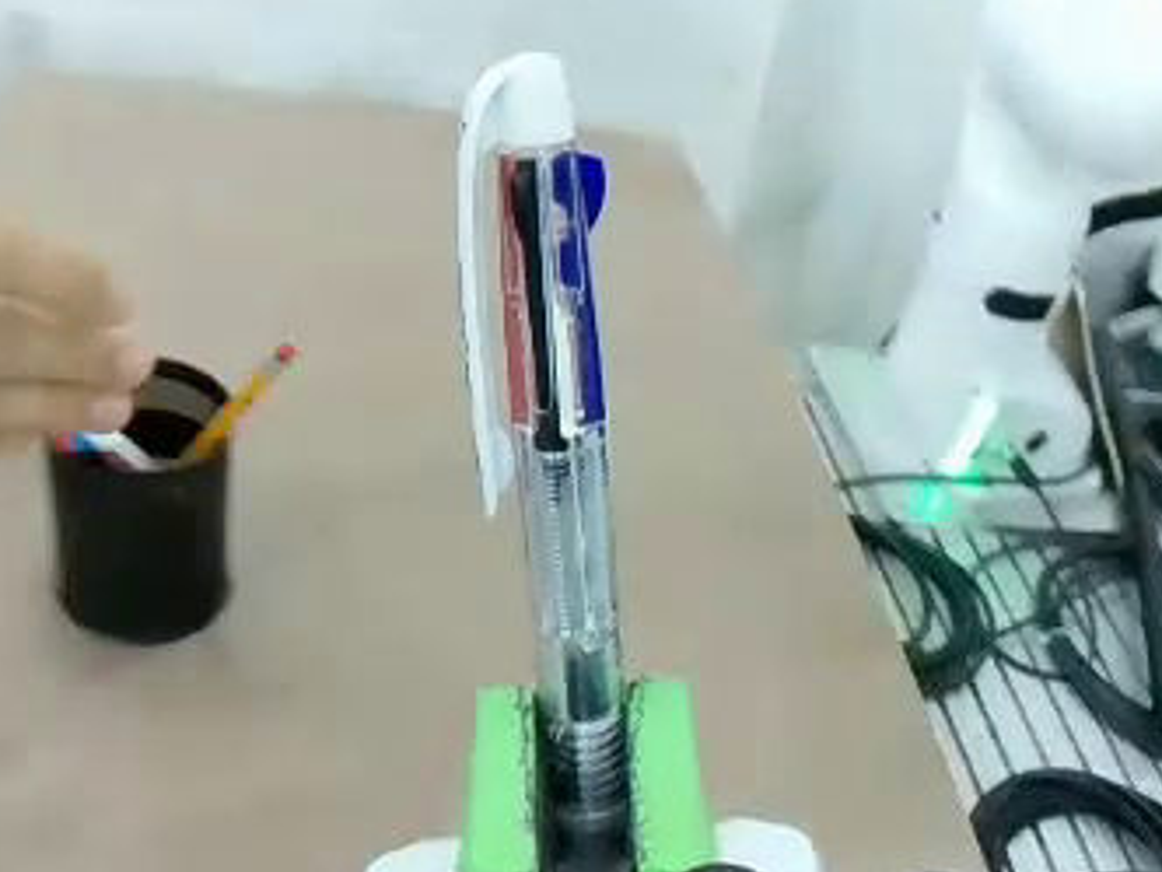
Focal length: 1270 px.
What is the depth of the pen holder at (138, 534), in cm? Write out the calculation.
Actual span ≈ 7.2 cm
Edge pixels: (54, 502), (225, 502)
Span in pixels = 225 - 54 = 171 px
Distance from the camera = focal length · actual span / span in pixels = 1270 · 7.2 / 171 = 53.5 cm
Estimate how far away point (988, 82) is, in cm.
87.6
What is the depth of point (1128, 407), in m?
1.105
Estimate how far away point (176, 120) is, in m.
0.950
